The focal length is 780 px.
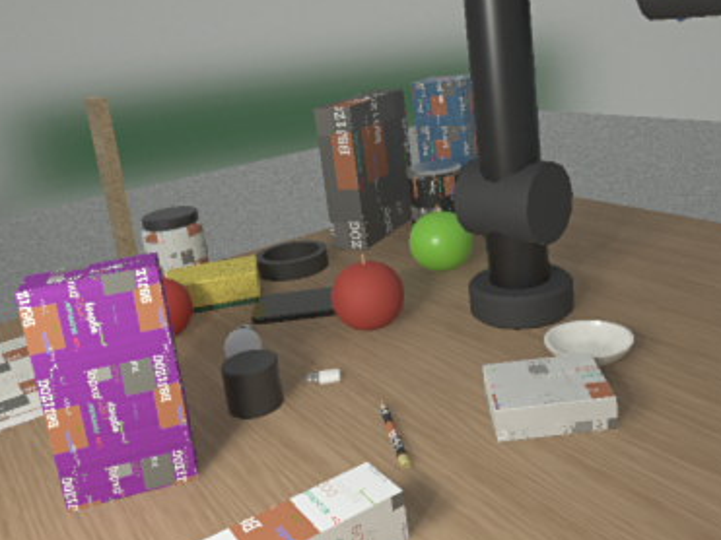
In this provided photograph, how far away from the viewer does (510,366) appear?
0.646m

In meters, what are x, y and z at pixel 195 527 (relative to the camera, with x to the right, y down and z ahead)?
(-0.109, 0.170, 0.552)

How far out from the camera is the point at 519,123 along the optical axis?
721mm

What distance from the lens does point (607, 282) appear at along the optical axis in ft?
2.802

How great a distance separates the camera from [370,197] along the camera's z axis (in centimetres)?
108.1

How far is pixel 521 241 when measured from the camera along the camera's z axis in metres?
0.759

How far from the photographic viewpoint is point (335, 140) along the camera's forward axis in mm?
1042

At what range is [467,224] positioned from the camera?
785 millimetres

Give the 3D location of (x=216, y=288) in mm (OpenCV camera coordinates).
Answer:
(-167, 19, 930)

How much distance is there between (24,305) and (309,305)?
15.20 inches

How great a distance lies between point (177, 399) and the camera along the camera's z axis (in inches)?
22.98

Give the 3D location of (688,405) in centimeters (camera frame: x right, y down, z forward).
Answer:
(25.5, 10.3, 60.2)

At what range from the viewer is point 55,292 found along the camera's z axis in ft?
1.776

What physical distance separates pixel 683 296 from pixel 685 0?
298 millimetres
